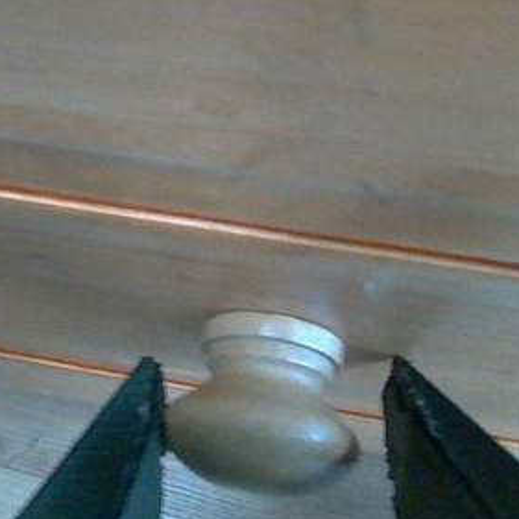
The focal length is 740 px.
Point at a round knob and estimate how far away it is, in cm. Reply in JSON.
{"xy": [261, 410], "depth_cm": 8.4}
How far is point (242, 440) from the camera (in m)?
0.08
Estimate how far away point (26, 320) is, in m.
0.11
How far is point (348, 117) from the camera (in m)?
0.06
